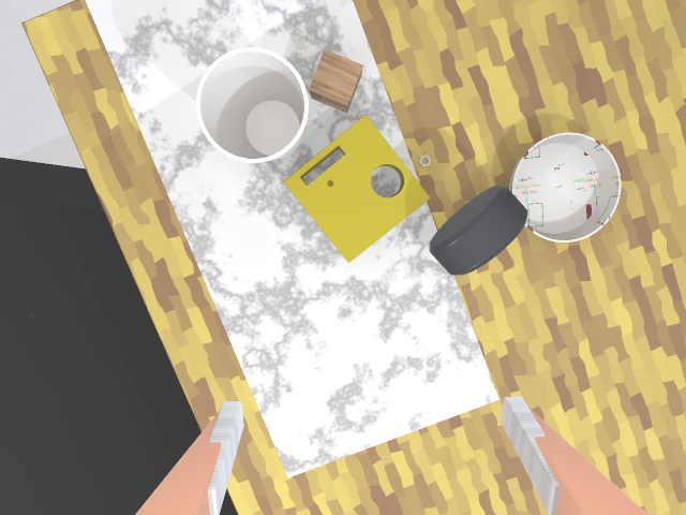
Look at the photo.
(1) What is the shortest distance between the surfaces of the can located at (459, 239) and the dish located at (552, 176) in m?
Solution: 0.005
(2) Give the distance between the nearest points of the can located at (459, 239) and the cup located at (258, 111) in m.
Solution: 0.142
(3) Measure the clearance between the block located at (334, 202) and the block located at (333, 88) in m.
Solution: 0.014
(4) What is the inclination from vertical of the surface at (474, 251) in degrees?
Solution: 64
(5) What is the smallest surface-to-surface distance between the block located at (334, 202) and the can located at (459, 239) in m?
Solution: 0.029
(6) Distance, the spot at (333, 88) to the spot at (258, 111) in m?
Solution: 0.078
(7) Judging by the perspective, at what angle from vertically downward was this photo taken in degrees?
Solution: 6
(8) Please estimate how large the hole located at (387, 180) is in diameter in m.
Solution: 0.030
